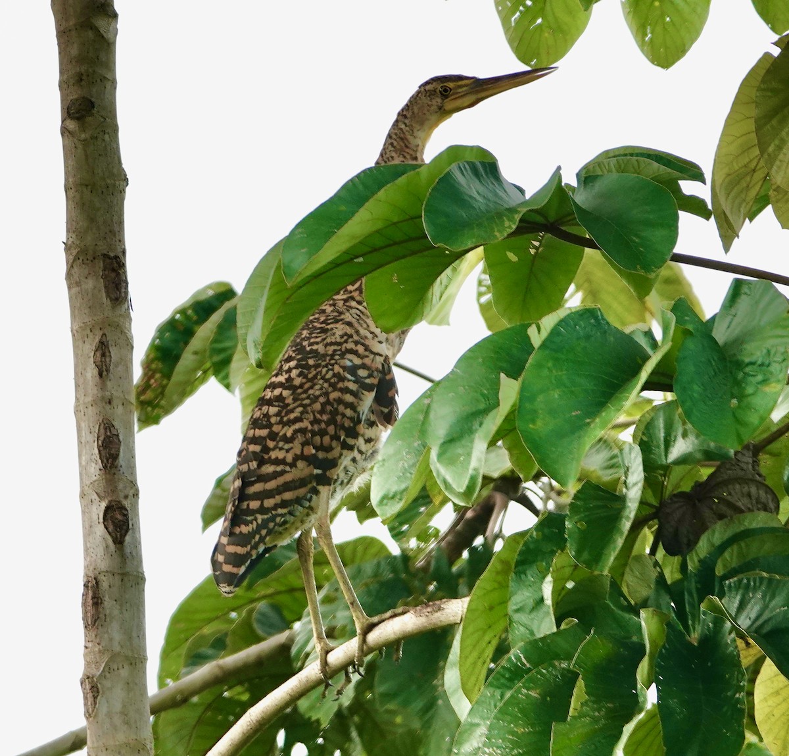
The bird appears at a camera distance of 1.716 meters.
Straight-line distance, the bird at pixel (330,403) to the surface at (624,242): 0.740 meters.
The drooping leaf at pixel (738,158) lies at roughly 1.309 meters from the camera.
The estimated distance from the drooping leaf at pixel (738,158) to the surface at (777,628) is 0.477 meters.
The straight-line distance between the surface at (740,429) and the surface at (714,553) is 0.151 meters.
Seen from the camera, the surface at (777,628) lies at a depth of 0.997 meters.
